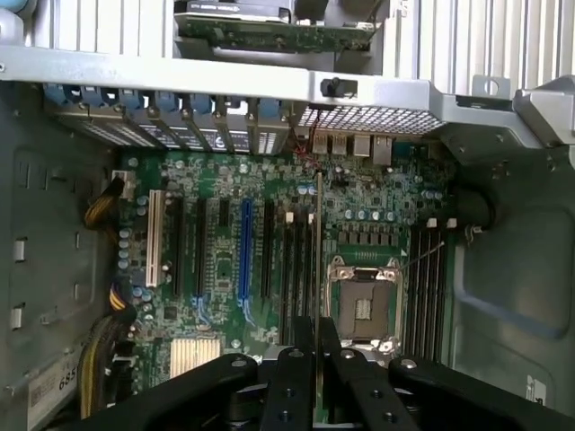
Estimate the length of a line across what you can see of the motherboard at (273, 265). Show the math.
True size: about 27.7 cm
Opposite edges: (116, 270), (409, 261)
Size in pixels = sqrt((409 - 116)^2 + (270 - 261)^2) = 293 px
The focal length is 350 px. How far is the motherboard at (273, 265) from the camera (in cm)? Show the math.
Distance from the camera = focal length * true size / size in pixels = 350 * 27.7 / 293 = 33.1 cm
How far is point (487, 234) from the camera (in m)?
0.308
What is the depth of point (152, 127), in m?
0.244
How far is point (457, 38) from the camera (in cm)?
37.1
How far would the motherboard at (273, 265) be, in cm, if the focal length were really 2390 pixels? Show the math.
Distance from the camera = focal length * true size / size in pixels = 2390 * 27.7 / 293 = 225.9 cm
